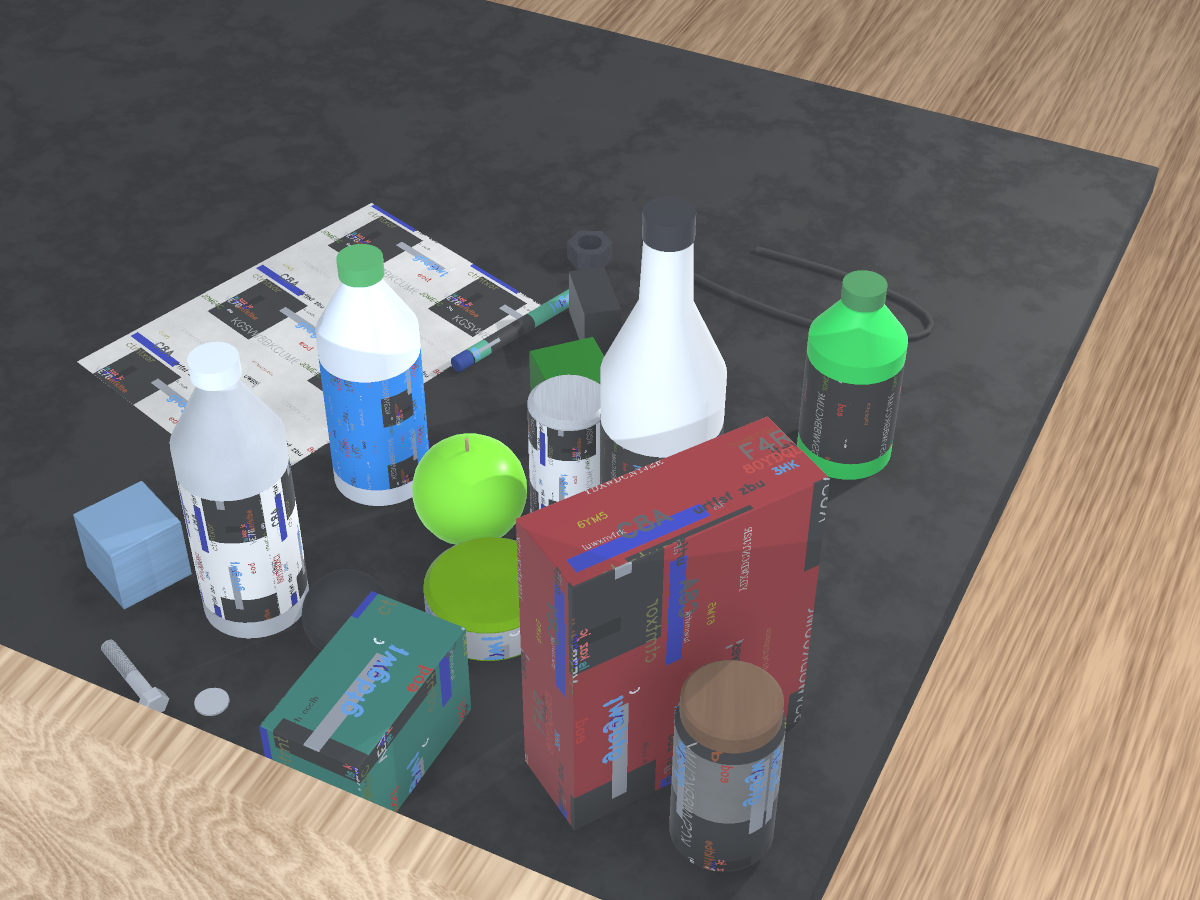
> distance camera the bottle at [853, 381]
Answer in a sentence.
It's 1.22 metres away.
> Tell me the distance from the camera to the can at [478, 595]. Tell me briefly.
Approximately 1.14 metres.
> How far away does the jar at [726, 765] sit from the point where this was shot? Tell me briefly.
0.96 metres or so.
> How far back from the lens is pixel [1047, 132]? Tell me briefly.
2.76 metres from the camera.
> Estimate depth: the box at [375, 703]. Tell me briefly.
1.02 metres.
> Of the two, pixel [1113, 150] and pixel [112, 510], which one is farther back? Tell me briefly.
Pixel [1113, 150], I'd say.
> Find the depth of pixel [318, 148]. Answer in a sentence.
Pixel [318, 148] sits about 1.59 metres away.
